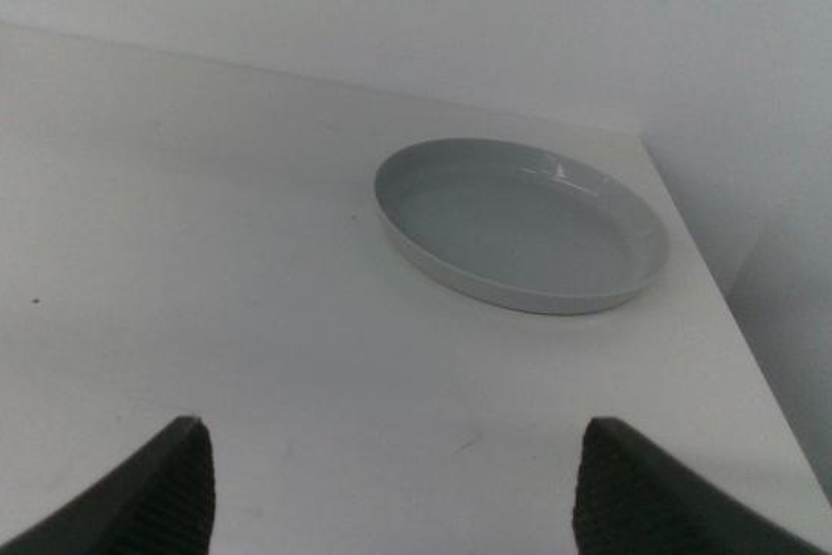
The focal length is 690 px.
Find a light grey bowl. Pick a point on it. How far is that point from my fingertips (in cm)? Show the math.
Where the fingertips would meet: at (396, 469), depth ≈ 11.9 cm
Light grey bowl: at (512, 222), depth ≈ 45.2 cm
Forward = object depth - fingertip depth = 45.2 - 11.9 = 33.3 cm
Right of the fingertips ≈ 9.6 cm
Down from the fingertips ≈ -7.0 cm
Distance = sqrt(forward^2 + right^2 + down^2) = sqrt(33.3^2 + 9.6^2 + (-7.0)^2) = 35.4 cm
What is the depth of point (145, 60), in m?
0.59
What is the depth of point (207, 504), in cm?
11.2
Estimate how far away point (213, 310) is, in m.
0.34
